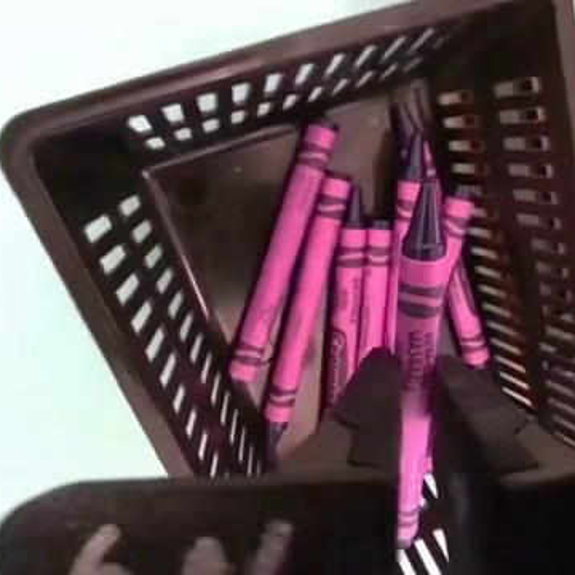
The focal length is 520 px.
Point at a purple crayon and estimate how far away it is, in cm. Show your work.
Position in the image: (321, 130)
Opposite edges: (239, 382), (326, 119)
Apparent size = sqrt((326 - 239)**2 + (382 - 119)**2) = 277 px
True size ~ 8.0 cm
Depth = focal length * true size / apparent size = 520 * 8.0 / 277 = 15.0 cm
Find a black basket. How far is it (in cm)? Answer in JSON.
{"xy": [144, 162], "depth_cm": 13.5}
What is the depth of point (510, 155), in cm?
13.8
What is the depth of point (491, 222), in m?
0.155
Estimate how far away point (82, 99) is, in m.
0.084
